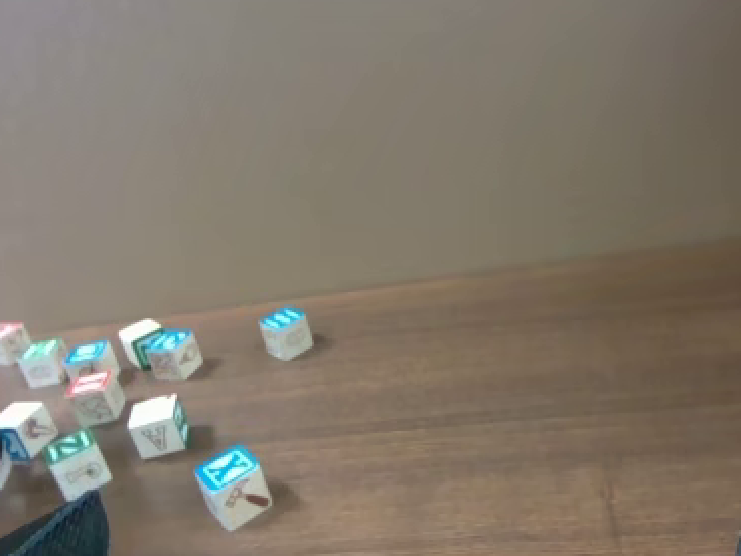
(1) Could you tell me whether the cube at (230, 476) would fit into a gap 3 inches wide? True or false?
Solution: True
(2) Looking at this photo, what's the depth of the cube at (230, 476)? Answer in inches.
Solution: 14.2
